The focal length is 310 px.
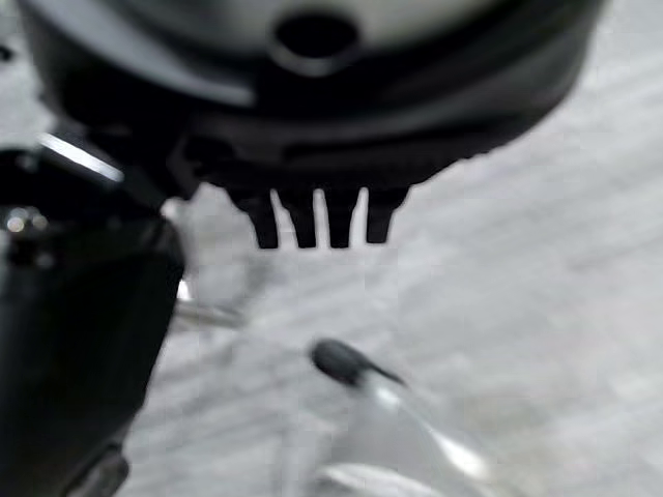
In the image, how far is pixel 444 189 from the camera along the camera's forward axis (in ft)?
2.04

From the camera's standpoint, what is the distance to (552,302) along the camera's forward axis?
55.5cm

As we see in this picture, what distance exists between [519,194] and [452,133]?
0.64m

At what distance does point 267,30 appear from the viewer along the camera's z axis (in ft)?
0.15

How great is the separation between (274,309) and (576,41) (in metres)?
0.60

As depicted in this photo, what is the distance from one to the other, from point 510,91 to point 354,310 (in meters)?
0.57

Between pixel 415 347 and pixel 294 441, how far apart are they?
280 mm

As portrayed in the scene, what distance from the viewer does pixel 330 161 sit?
0.222 ft

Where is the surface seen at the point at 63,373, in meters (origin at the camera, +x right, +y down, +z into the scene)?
(-0.043, 0.018, 0.050)

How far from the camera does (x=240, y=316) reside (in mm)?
613

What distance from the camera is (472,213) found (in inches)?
23.78

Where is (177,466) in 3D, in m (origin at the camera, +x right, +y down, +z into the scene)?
(-0.302, 0.410, 0.617)

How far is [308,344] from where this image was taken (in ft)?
1.99

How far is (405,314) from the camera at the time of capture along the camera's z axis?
595mm

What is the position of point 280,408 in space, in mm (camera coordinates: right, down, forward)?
(-95, 280, 586)

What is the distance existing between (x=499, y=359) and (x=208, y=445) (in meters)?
0.57

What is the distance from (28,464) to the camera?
0.05 m

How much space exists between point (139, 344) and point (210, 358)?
25.05 inches
